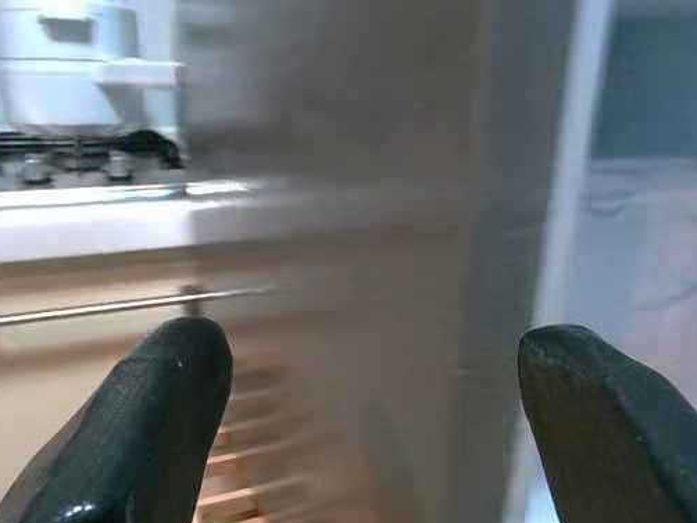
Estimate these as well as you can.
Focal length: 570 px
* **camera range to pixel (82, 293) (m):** 0.53
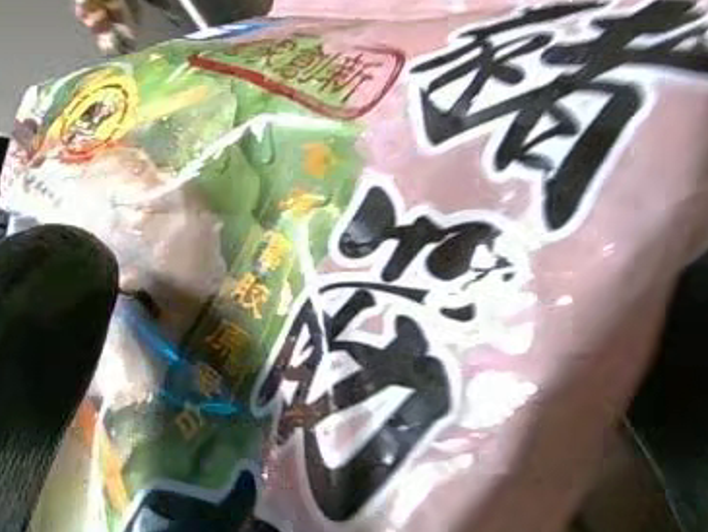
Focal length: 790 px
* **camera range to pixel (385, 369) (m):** 0.08
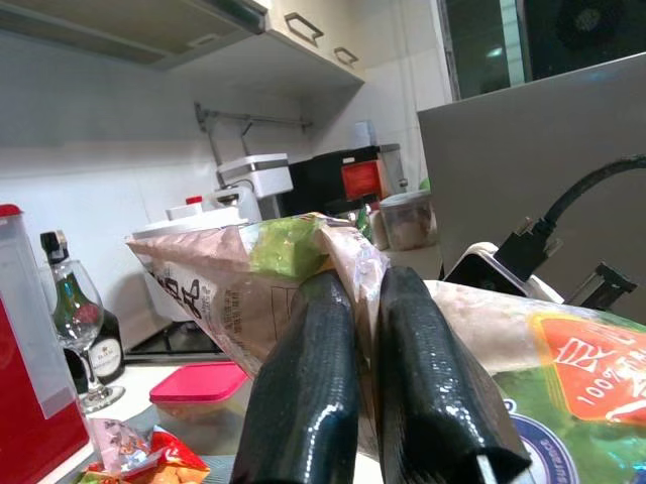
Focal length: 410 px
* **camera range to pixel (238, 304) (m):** 0.11
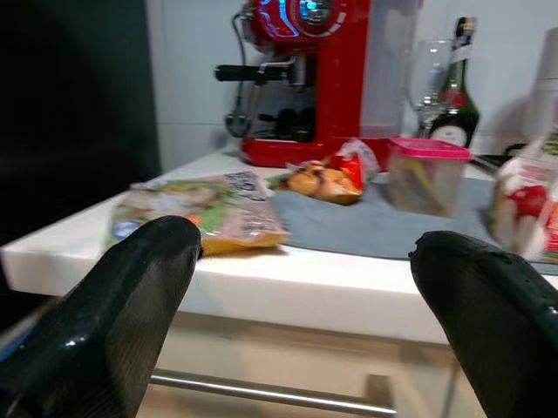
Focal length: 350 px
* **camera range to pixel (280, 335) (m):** 0.26
